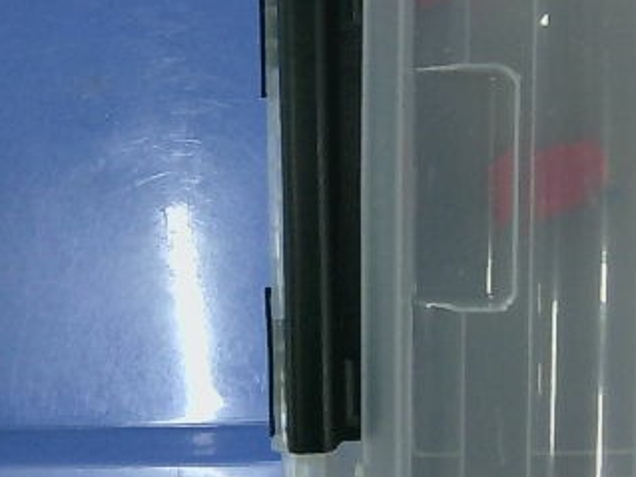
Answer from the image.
**what depth is the surface at (x=278, y=90) at
Answer in inches.**
12.5

**I want to know how far the surface at (x=278, y=90) is from the surface at (x=252, y=190). Answer in inches.**
7.0

**How far is the surface at (x=266, y=442) from the surface at (x=160, y=206), in inches?**
5.4

**Please tell me the depth of the surface at (x=252, y=190) as seen from the camera. Answer in inches.**
19.4

**How far is the surface at (x=276, y=398) from me, looking through this camera, in inches?**
13.3

**What's the 3D distance the surface at (x=216, y=112) to the surface at (x=160, y=8), in inches?**
2.4

